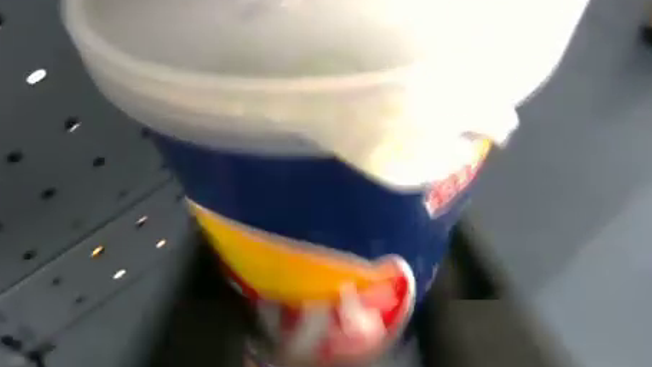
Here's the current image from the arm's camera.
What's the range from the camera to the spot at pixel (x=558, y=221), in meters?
roughly 0.266 m
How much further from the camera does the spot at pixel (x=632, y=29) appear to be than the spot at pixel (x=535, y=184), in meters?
roughly 0.080 m
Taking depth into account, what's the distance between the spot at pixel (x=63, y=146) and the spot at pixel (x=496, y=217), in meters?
roughly 0.224 m
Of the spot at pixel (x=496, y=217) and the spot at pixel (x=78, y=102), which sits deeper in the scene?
the spot at pixel (x=496, y=217)
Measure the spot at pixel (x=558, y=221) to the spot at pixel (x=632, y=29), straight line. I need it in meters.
roughly 0.192 m
